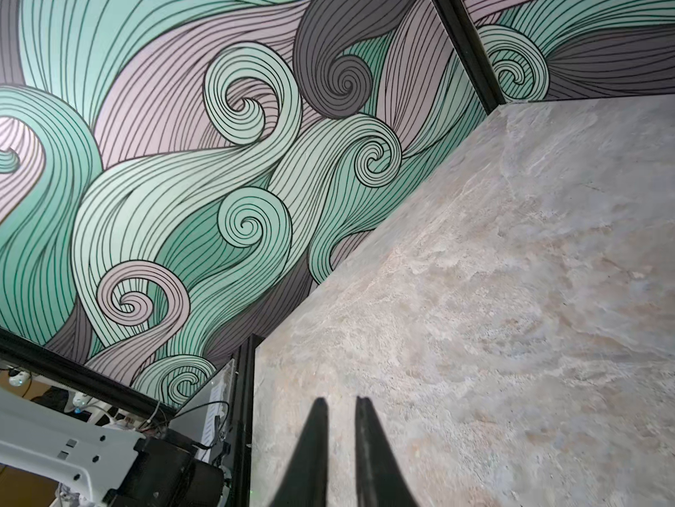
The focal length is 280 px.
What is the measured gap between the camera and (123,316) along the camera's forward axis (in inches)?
24.49

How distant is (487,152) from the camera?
501 mm

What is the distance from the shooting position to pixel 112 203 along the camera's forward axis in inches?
21.04

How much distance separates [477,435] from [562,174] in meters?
0.318

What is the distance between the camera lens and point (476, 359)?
0.298 metres

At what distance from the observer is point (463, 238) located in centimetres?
41.6

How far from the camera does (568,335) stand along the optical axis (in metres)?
0.254

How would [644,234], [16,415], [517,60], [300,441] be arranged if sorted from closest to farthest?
[300,441], [644,234], [16,415], [517,60]

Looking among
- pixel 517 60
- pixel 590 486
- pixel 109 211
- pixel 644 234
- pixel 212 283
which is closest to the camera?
pixel 590 486

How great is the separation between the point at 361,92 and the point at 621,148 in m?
0.406

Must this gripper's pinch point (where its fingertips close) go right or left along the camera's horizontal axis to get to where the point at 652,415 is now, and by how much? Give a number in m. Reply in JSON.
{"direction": "right", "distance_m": 0.215}

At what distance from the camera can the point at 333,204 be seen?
62.9cm

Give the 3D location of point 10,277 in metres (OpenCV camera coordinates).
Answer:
(-0.616, 0.041, 0.544)

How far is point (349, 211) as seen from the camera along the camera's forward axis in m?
0.642

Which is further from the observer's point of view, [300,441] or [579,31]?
[579,31]

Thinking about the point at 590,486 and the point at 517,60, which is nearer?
the point at 590,486

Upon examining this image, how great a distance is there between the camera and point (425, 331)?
0.364 metres

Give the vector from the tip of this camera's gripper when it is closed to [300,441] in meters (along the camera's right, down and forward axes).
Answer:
(-0.010, -0.001, -0.017)

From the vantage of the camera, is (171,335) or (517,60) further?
(171,335)

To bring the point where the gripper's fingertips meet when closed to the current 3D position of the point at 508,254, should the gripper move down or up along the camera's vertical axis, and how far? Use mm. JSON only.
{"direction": "up", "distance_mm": 49}

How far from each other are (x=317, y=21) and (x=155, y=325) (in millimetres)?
666

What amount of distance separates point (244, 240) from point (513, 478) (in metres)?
0.553

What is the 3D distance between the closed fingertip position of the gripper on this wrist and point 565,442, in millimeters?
226

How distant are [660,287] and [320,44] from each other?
0.556 m

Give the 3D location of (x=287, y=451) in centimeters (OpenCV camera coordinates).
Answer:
(-6.8, 25.6, 40.0)

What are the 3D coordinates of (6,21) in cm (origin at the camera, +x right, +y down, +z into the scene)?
(-48.1, -31.6, 41.6)

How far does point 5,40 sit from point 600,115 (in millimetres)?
855
